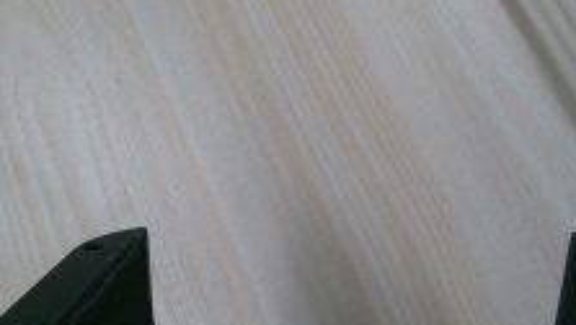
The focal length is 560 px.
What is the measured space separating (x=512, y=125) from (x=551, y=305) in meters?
0.05

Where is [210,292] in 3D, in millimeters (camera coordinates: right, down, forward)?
(-22, 37, 154)

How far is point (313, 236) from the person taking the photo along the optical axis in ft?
0.51

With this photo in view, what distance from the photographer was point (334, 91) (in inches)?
6.46

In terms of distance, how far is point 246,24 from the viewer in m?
0.17

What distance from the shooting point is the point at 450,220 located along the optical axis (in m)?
0.15

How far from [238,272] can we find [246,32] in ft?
0.24

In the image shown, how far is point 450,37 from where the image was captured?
163 mm

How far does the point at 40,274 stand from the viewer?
16.3 cm

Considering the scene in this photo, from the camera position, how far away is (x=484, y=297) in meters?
0.14

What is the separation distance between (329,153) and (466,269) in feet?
0.16

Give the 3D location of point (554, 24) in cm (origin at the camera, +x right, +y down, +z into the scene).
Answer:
(7.4, -3.8, 15.9)

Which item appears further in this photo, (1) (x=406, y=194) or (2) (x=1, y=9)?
(2) (x=1, y=9)

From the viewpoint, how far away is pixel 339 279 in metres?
0.15

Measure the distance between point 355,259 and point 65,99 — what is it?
101 mm

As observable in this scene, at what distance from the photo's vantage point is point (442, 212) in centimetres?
15.1

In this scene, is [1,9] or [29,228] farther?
[1,9]

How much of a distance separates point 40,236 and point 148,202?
1.36 inches

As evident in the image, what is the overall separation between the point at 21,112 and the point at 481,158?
138mm

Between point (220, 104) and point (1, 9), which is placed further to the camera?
point (1, 9)

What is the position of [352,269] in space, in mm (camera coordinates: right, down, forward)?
(18, 29, 150)
